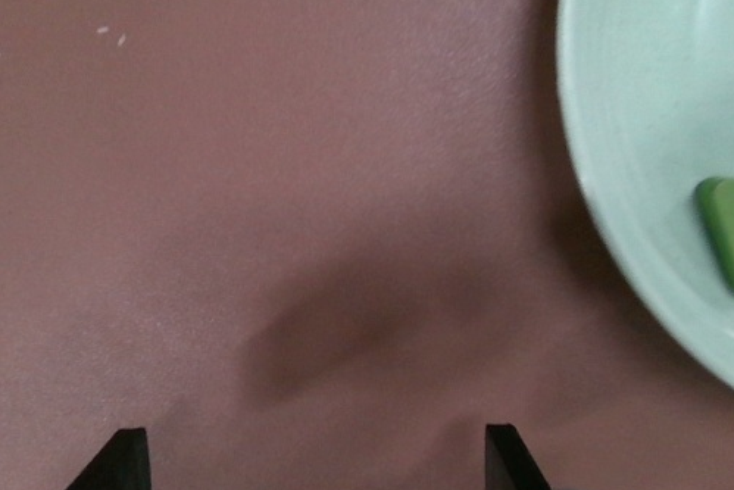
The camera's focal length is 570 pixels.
1. Left or right: which way must the jaws travel to line up with the pale green plate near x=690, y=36?
Right
